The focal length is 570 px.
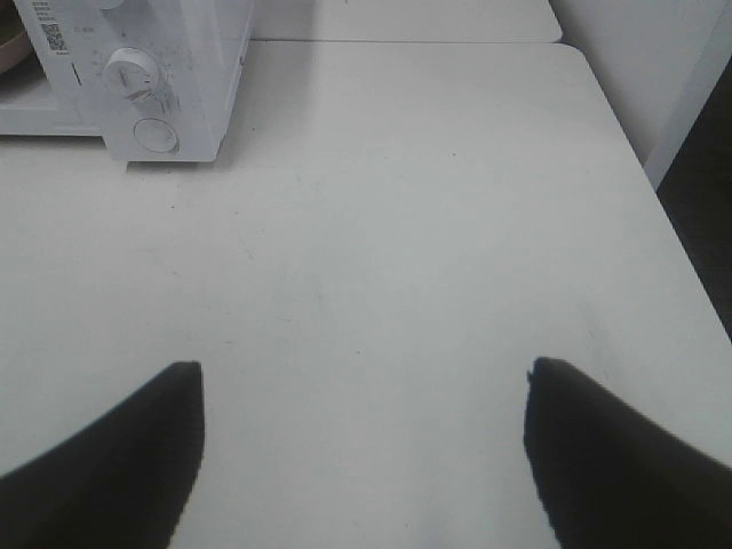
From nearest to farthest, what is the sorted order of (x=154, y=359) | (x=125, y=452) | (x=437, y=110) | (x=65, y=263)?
(x=125, y=452) → (x=154, y=359) → (x=65, y=263) → (x=437, y=110)

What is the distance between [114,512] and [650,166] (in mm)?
611

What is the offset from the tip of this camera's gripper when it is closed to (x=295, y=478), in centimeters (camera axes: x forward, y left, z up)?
(22.5, 4.2, -10.5)

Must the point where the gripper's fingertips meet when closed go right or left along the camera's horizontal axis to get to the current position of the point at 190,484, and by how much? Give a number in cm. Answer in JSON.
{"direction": "left", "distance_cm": 3.4}

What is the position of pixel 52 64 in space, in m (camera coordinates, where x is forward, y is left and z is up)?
(0.442, 0.241, 0.144)

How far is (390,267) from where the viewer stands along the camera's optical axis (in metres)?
0.456

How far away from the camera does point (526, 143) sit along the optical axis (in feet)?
1.853

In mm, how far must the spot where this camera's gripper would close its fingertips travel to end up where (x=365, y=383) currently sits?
272

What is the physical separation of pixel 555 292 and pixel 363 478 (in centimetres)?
20.5

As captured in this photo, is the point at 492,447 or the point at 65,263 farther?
the point at 65,263

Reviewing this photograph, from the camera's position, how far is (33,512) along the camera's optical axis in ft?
0.216

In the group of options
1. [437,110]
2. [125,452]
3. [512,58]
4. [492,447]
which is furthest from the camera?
[512,58]

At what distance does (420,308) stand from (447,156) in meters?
0.185

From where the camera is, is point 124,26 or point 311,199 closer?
point 124,26

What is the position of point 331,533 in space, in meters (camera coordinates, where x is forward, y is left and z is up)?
(0.325, 0.020, -0.159)

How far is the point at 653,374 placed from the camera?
0.395m

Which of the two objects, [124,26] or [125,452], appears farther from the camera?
[124,26]

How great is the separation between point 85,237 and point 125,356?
129 millimetres

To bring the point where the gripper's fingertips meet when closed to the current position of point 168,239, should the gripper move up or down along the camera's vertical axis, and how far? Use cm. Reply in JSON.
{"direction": "up", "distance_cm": 4.1}

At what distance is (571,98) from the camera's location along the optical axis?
61.7 cm

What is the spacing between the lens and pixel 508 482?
34.5cm

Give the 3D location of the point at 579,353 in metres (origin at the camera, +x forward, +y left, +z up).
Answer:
(0.405, -0.150, -0.072)

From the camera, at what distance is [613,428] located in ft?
0.290

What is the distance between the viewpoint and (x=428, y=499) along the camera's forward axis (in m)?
0.337

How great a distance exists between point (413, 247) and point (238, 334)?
0.514 ft

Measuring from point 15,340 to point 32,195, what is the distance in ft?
0.509

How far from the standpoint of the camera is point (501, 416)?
1.221 feet
